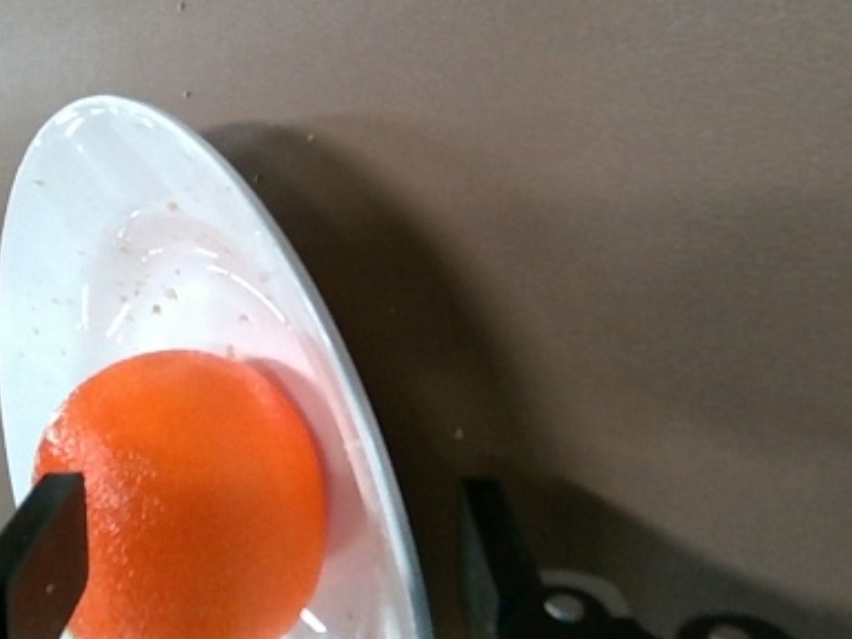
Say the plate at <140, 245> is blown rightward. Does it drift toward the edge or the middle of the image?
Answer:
The middle
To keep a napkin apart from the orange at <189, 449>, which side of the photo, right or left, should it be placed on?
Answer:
Right
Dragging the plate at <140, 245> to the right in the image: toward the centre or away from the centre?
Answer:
Toward the centre
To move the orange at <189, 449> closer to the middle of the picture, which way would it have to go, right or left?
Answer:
Right
